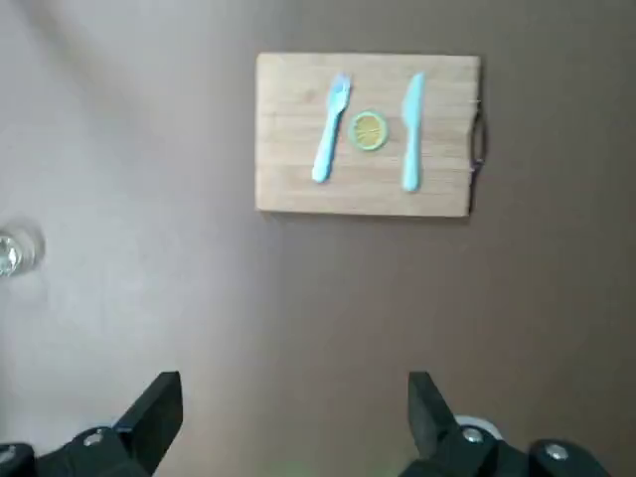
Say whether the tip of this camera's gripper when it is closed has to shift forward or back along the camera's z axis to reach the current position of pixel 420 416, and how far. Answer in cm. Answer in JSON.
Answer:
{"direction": "back", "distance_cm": 3.5}

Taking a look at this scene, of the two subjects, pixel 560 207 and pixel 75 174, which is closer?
pixel 560 207

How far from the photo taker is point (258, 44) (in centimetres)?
59.6

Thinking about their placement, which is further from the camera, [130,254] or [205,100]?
[130,254]

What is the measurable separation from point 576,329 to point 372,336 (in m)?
0.33

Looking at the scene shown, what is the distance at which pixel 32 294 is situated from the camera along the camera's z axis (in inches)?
26.59

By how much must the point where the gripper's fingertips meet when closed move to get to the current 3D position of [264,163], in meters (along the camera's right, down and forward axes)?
(-0.077, -0.175, 0.451)

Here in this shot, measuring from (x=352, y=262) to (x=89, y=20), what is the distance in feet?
1.88

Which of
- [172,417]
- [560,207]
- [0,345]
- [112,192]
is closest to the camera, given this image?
[172,417]

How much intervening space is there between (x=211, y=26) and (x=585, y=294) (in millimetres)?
732

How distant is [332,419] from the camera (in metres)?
0.67

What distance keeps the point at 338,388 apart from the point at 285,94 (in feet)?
1.61

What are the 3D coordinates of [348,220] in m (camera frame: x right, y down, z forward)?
(0.047, -0.032, 0.622)

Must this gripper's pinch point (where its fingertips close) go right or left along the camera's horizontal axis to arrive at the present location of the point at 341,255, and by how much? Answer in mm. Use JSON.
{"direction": "right", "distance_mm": 45}

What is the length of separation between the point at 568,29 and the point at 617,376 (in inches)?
21.71

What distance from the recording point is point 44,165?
64.4 cm

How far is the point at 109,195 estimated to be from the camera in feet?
2.11

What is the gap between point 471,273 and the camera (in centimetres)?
62.1

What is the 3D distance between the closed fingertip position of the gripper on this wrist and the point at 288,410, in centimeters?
57.2

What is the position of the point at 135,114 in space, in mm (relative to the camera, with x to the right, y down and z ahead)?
(-299, -205, 623)

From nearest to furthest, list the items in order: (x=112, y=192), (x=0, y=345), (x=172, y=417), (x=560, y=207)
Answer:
(x=172, y=417), (x=560, y=207), (x=112, y=192), (x=0, y=345)

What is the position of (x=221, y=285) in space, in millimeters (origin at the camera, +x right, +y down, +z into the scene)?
(-166, 77, 650)

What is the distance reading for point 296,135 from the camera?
0.60m

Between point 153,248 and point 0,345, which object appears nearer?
point 153,248

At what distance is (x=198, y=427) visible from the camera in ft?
2.25

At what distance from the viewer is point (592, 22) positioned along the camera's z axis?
561 millimetres

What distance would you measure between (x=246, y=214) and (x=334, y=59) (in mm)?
276
